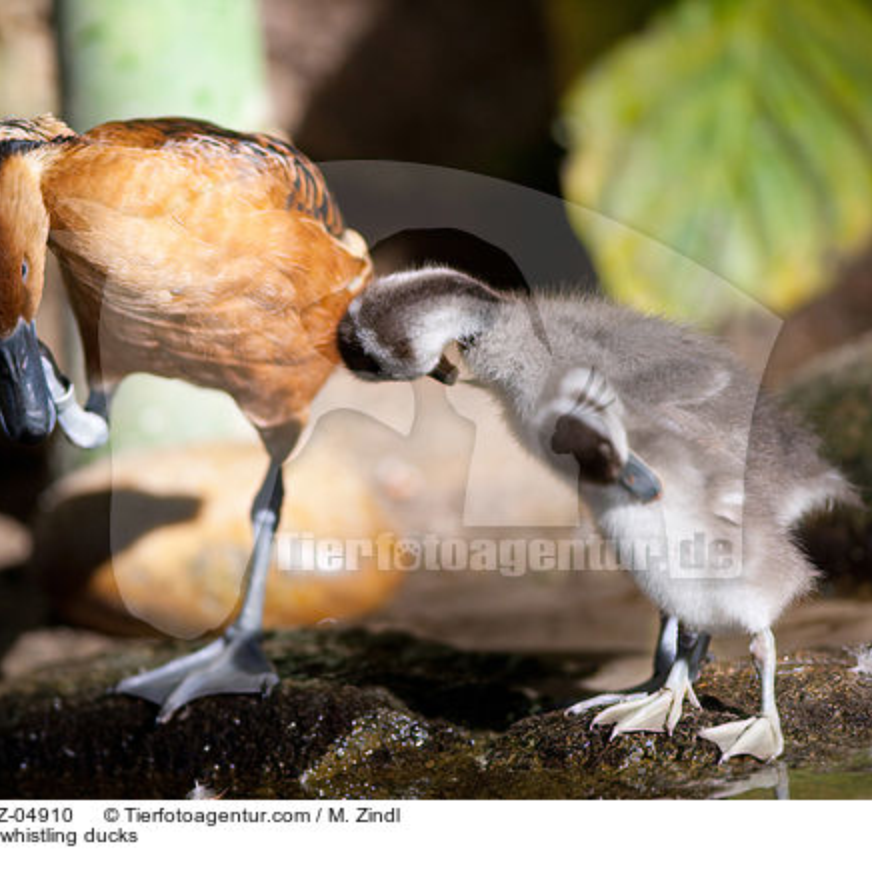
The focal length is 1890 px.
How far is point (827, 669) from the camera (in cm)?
91.5
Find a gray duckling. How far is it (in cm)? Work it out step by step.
Position in the image: (631, 461)
Endpoints: (443, 269), (783, 749)
Size in the image = sqrt((783 - 443)^2 + (749 - 269)^2) = 588 px
Physical size ≈ 27.1 cm
Depth = focal length * physical size / size in the image = 1890 * 27.1 / 588 = 87.1 cm
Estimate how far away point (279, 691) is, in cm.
99.4
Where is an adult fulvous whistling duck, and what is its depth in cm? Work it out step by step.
Position in the image: (157, 297)
Endpoints: (49, 117), (271, 687)
Size in the image = sqrt((271 - 49)^2 + (687 - 117)^2) = 612 px
Physical size ≈ 28.5 cm
Depth = focal length * physical size / size in the image = 1890 * 28.5 / 612 = 88.0 cm
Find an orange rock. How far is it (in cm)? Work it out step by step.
Position in the image: (203, 541)
Endpoints: (35, 545), (391, 537)
Size in the image = sqrt((391 - 35)^2 + (545 - 537)^2) = 356 px
Physical size ≈ 20.8 cm
Depth = focal length * physical size / size in the image = 1890 * 20.8 / 356 = 110.4 cm
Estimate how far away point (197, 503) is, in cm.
111.2
